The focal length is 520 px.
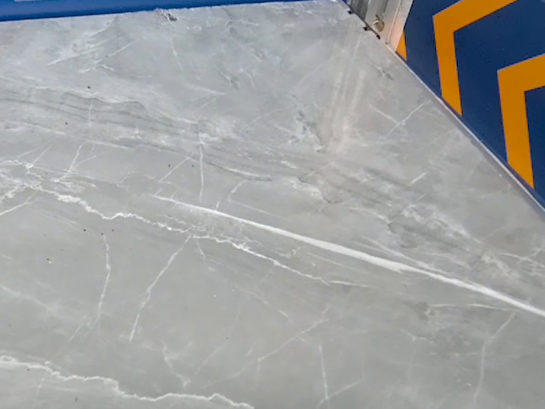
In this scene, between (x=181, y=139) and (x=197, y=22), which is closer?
(x=181, y=139)

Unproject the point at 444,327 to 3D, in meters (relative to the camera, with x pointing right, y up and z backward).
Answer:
(0.070, -0.049, -0.234)

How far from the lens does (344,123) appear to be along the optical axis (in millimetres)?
333

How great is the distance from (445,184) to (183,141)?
0.476ft

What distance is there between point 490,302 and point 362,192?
79 millimetres

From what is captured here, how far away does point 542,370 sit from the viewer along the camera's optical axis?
0.228 metres

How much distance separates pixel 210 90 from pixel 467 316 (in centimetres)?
19.4

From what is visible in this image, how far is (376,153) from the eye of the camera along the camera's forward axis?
316mm

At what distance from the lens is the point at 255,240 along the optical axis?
0.251 metres

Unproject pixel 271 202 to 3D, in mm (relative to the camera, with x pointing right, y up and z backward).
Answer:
(-3, 1, -272)

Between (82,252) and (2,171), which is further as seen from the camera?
(2,171)

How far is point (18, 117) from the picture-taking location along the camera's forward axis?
0.946 feet

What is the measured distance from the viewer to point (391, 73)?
38.4cm

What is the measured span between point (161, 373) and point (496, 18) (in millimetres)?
343

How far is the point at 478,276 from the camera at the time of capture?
260 millimetres

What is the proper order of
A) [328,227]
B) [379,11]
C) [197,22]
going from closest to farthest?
[328,227] → [197,22] → [379,11]

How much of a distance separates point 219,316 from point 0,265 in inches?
3.93

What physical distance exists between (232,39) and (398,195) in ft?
0.570

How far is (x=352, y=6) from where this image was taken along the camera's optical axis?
1.678 feet

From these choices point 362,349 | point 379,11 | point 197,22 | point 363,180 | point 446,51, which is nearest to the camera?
point 362,349

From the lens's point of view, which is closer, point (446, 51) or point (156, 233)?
point (156, 233)

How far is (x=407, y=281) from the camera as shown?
25.0 cm

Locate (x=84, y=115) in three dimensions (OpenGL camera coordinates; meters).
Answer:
(-0.113, 0.050, -0.300)
